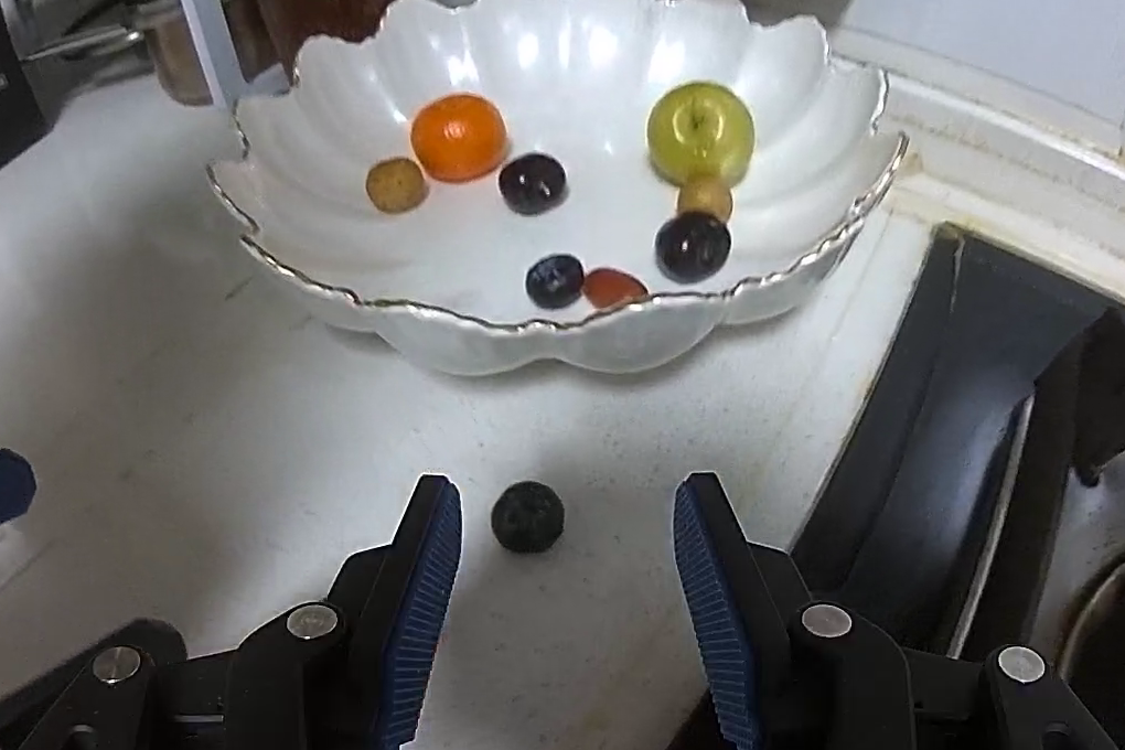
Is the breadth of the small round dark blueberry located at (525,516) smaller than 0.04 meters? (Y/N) Y
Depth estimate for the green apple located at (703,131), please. ~27.6 centimeters
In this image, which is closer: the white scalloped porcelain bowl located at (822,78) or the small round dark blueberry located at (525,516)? The small round dark blueberry
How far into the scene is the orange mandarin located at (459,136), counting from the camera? ~30.4 centimeters
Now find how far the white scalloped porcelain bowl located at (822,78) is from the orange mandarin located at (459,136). ~17.2 centimeters
